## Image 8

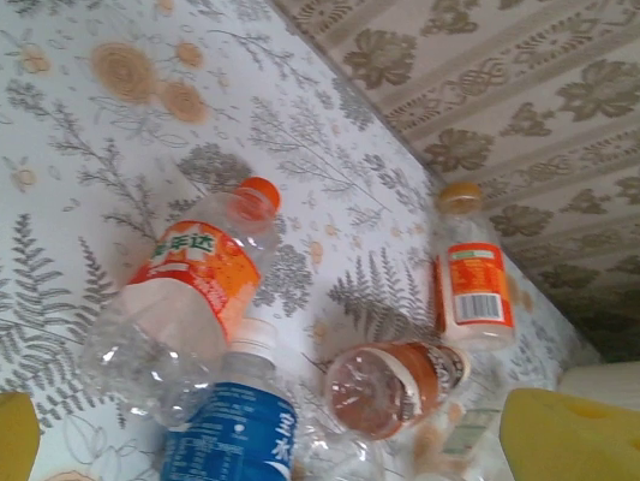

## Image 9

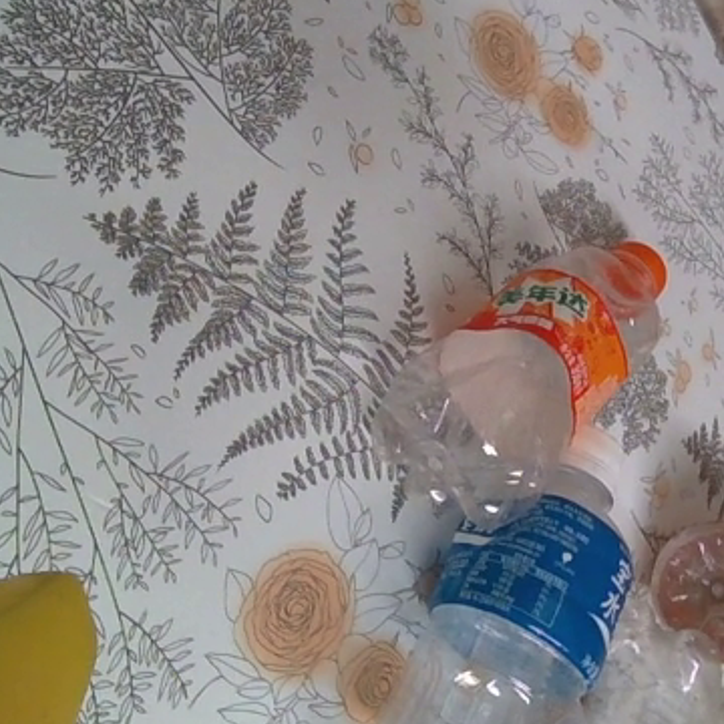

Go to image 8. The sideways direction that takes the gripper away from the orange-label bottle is right.
